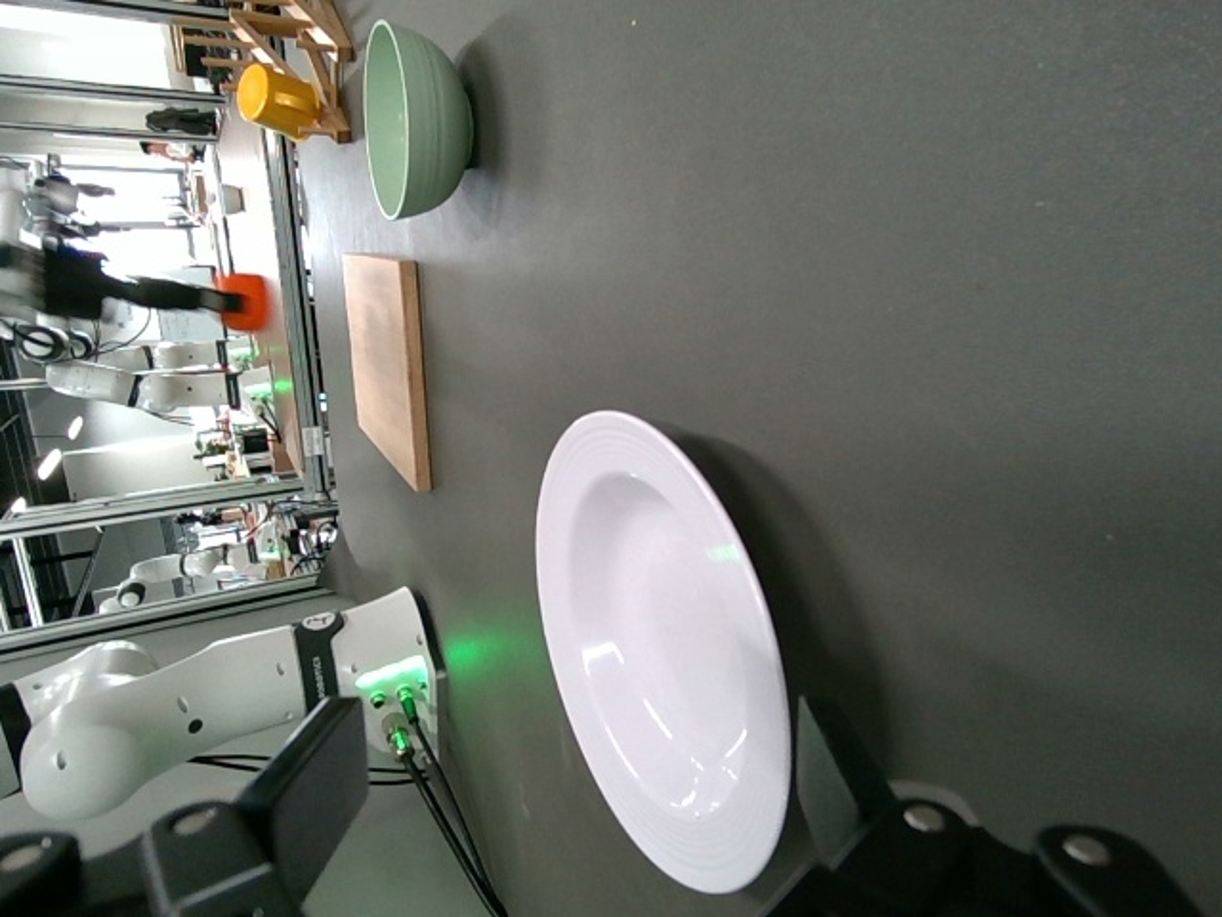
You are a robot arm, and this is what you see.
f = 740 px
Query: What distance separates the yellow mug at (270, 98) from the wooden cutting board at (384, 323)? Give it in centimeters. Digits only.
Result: 33.3
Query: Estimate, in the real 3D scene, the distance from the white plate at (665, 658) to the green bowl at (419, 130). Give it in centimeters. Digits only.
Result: 36.9
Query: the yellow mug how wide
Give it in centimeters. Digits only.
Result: 6.3
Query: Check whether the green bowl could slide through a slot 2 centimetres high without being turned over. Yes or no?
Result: No.
